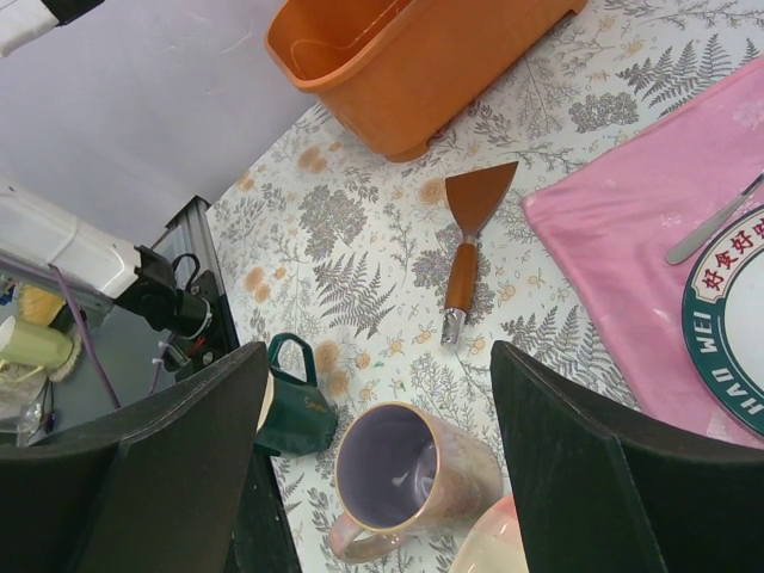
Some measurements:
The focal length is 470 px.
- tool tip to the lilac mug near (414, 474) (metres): 0.27
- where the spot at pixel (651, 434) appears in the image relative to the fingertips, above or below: below
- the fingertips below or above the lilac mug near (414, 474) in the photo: above
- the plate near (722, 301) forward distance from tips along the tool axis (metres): 0.13
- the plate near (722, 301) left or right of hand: right
